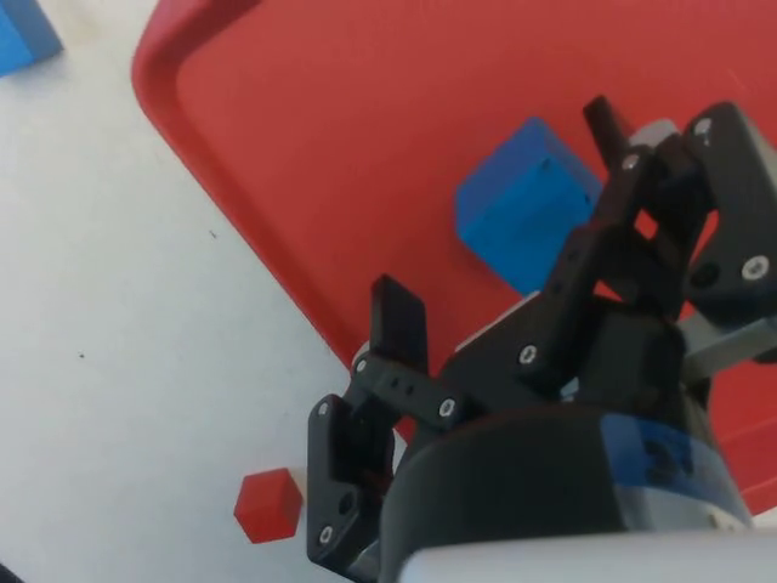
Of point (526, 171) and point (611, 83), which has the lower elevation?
point (611, 83)
